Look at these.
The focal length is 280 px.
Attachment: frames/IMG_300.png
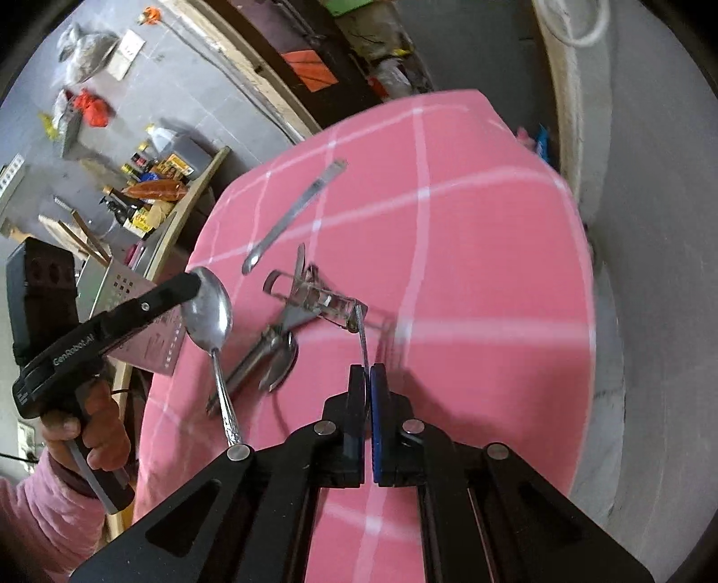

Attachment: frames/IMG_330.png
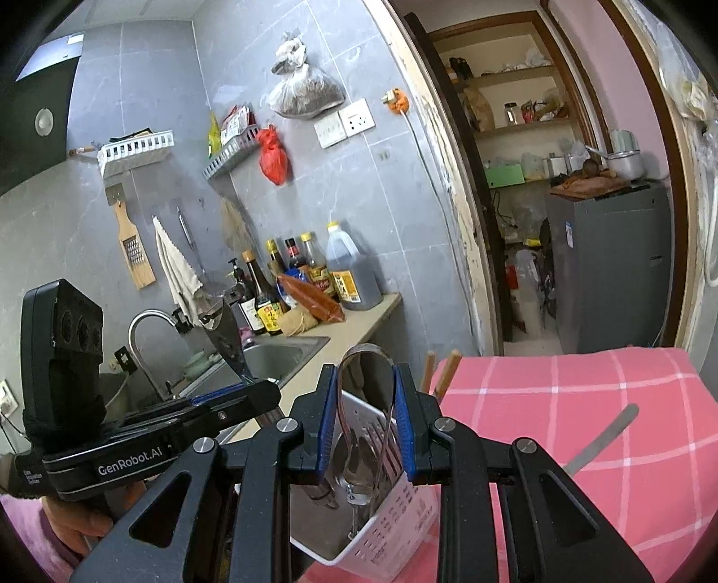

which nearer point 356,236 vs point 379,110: point 379,110
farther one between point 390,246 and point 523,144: point 523,144
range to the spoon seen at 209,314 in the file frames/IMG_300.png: 159 mm
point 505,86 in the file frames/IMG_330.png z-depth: 1239 mm
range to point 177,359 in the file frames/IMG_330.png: 715 mm
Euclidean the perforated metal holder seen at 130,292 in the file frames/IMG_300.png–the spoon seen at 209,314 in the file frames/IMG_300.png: 194 mm
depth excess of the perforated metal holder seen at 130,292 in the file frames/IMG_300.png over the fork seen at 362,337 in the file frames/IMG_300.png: 105 mm
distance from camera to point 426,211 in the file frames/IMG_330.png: 648 mm
